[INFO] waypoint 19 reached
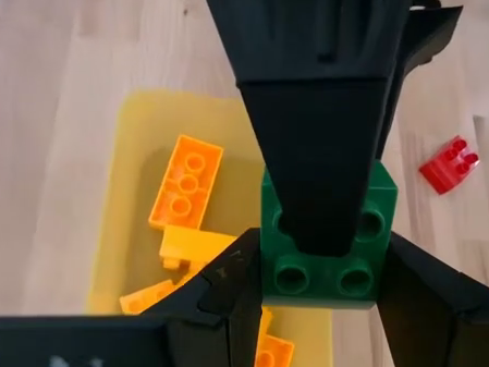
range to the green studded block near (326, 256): 84 millimetres
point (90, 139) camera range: 258 millimetres
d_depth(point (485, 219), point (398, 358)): 224 millimetres
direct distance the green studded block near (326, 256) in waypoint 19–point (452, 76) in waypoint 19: 354 millimetres
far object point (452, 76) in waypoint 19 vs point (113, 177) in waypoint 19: point (452, 76) in waypoint 19
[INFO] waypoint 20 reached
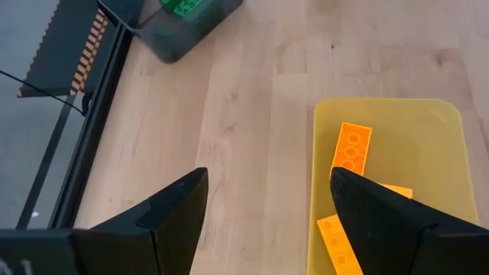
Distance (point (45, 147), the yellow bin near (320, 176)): 1739 millimetres
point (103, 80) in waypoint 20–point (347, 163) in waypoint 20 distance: 364 millimetres
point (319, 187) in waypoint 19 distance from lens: 70 millimetres
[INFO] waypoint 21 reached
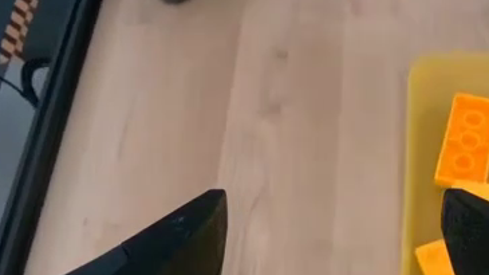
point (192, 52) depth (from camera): 398 millimetres
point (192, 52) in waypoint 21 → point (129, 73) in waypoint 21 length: 62 millimetres
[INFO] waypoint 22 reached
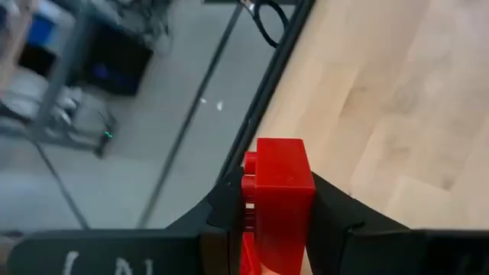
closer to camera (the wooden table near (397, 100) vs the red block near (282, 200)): the red block
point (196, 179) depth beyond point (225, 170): 1179 millimetres
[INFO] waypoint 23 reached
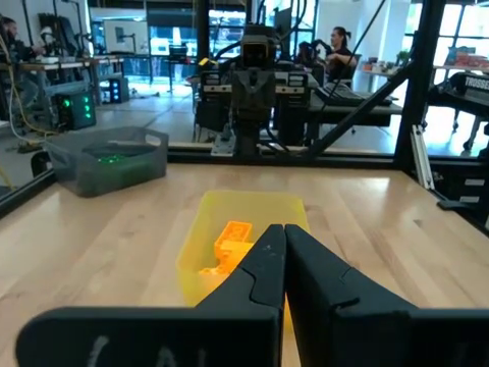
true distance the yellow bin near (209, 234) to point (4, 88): 4764 millimetres
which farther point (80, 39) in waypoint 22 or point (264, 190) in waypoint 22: point (80, 39) in waypoint 22
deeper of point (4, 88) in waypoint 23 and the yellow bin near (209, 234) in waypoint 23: point (4, 88) in waypoint 23
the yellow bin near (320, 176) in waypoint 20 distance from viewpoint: 279 millimetres
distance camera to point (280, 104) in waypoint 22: 378 millimetres
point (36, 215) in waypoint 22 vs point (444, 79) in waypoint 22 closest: point (444, 79) in waypoint 22
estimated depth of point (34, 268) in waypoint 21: 369 millimetres
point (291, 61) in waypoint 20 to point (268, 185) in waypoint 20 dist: 174 millimetres
